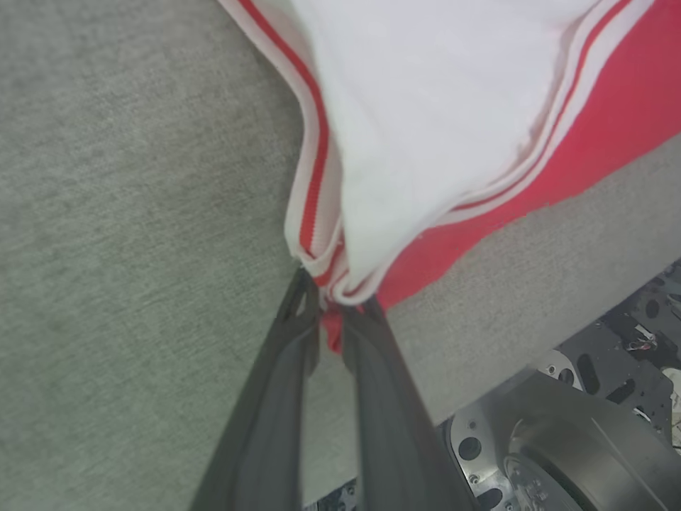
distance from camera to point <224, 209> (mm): 103
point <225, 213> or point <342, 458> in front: point <225, 213>
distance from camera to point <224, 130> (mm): 100
